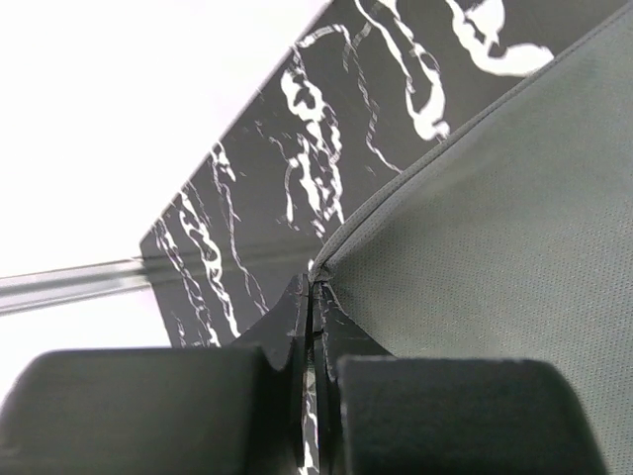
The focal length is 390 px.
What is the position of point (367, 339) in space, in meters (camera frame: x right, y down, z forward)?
(0.011, 0.023, 0.089)

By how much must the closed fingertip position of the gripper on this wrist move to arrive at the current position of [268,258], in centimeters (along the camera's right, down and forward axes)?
(-3.5, -0.6, 13.5)

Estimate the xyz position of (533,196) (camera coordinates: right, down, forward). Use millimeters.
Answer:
(101, -21, 180)

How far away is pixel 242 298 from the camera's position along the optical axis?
0.31m

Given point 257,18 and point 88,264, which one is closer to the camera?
point 257,18

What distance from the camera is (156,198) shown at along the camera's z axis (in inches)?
14.08

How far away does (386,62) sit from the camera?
0.21 metres

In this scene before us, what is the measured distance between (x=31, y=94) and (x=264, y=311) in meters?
0.20

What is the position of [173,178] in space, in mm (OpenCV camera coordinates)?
(-128, -55, 341)

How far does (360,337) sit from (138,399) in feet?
0.21

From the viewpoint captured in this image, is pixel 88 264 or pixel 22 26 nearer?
pixel 22 26

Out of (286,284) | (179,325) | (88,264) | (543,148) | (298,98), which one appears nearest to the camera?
(543,148)

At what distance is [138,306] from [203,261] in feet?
0.51

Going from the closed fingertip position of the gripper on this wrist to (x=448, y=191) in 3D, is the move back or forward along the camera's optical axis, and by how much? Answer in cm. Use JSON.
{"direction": "forward", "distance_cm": 4.3}

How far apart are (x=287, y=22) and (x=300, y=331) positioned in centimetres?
21.3

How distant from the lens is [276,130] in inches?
10.52

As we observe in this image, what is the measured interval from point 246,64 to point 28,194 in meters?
0.18

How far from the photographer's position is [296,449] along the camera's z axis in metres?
0.07

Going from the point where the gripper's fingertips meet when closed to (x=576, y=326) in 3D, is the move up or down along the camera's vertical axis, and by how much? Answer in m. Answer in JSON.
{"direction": "down", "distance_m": 0.020}

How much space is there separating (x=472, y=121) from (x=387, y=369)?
0.17m

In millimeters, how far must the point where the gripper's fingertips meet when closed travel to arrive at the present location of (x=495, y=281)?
103

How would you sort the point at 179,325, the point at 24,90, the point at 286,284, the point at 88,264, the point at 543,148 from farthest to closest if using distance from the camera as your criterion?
1. the point at 88,264
2. the point at 179,325
3. the point at 286,284
4. the point at 24,90
5. the point at 543,148

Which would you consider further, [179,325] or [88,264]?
[88,264]

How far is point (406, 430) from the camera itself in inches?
1.19

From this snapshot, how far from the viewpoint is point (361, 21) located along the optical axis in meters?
0.21

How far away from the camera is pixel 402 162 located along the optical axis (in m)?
0.21

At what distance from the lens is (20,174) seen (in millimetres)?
252
